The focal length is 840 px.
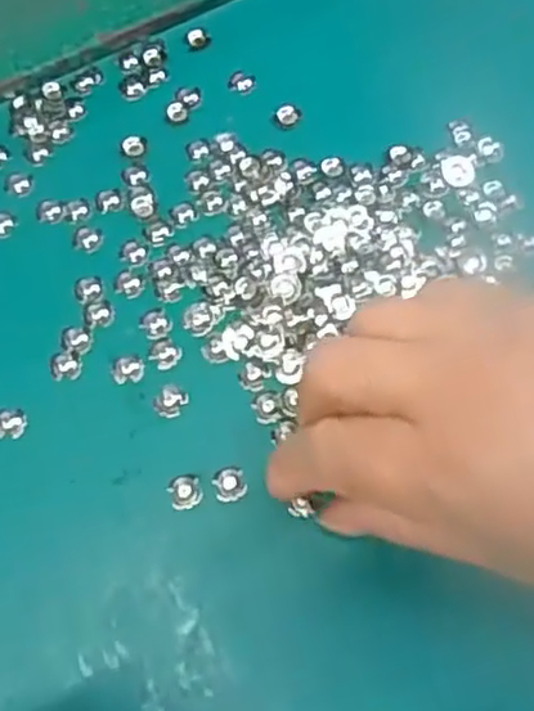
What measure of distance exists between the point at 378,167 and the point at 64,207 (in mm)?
113

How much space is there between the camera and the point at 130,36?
0.314m

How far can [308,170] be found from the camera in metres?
0.298

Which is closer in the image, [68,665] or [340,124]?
[68,665]

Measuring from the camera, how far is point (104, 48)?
1.025 ft

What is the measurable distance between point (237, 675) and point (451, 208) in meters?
0.167

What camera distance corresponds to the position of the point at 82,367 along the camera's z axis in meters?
0.280

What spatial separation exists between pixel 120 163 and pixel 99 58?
4.7 cm

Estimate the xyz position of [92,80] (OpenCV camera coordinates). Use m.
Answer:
(-0.066, -0.104, 0.313)

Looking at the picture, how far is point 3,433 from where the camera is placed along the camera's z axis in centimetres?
27.3

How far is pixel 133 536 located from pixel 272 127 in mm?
151

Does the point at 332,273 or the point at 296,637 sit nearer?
the point at 296,637

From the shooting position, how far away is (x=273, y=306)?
281mm

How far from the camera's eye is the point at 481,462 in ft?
0.639

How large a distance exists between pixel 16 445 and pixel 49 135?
0.114 meters

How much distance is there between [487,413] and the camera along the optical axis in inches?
7.71

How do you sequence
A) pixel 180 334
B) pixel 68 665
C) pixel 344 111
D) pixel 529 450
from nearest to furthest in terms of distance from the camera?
pixel 529 450
pixel 68 665
pixel 180 334
pixel 344 111

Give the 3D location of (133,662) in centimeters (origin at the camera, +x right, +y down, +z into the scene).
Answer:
(-3.8, 8.8, 25.3)

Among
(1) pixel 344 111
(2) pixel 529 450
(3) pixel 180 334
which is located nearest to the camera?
(2) pixel 529 450

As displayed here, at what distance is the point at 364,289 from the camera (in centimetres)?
28.0

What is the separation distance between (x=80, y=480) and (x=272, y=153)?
130 mm

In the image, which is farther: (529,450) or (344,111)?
(344,111)

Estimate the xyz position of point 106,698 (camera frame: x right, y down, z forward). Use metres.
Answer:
(-0.046, 0.097, 0.252)
